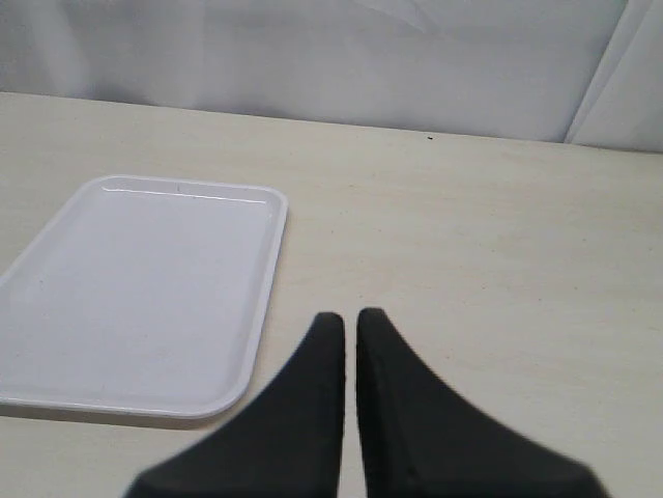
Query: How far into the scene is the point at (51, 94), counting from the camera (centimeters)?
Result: about 72.9 centimeters
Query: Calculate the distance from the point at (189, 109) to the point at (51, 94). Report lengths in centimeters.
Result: about 19.7 centimeters
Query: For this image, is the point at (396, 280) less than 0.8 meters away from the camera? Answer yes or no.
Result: yes
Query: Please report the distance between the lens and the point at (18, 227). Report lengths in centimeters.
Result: about 46.5 centimeters
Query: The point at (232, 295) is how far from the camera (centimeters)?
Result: about 41.0 centimeters
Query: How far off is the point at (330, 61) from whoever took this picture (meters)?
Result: about 0.661 meters
